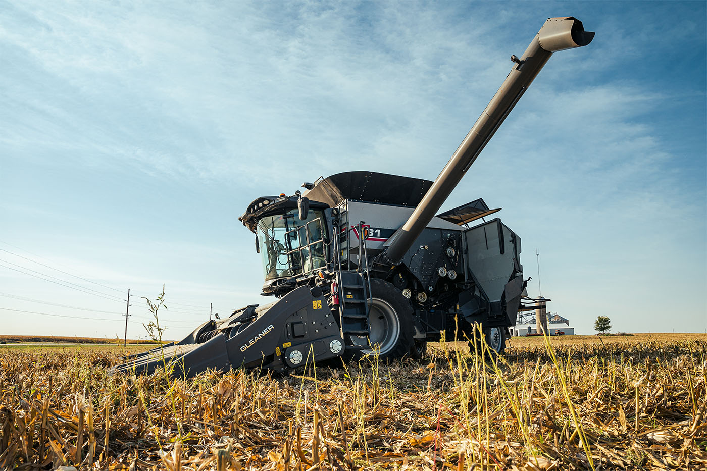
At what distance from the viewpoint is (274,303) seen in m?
5.45

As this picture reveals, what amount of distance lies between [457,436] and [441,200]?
4.92 metres

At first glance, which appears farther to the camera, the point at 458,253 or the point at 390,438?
the point at 458,253

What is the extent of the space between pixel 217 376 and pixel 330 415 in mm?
2048

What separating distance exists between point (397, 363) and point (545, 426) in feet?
13.8

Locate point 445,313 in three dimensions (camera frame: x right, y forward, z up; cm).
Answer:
(162, 848, -138)

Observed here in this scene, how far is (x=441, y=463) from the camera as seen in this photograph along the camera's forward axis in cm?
177

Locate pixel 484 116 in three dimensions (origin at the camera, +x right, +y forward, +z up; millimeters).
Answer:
(1617, 5918, 1465)

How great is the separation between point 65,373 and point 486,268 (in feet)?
22.1

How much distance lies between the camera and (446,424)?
232 centimetres

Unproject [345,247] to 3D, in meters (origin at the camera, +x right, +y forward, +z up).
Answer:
(-0.13, 7.64, -0.19)

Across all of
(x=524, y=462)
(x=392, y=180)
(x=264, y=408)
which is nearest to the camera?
(x=524, y=462)

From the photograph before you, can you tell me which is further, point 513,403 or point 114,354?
point 114,354

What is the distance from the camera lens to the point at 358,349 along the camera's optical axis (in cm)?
560

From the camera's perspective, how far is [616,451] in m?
1.76

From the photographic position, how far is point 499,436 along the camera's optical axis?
6.25 feet

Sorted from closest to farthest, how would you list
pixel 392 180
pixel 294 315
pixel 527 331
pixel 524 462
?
pixel 524 462 < pixel 294 315 < pixel 392 180 < pixel 527 331

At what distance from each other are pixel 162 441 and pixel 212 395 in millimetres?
591

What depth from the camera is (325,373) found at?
542 centimetres

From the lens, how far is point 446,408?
2.11m

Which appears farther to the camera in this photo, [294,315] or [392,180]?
[392,180]

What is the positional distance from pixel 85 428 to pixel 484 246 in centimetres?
758

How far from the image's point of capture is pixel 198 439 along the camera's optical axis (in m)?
2.23
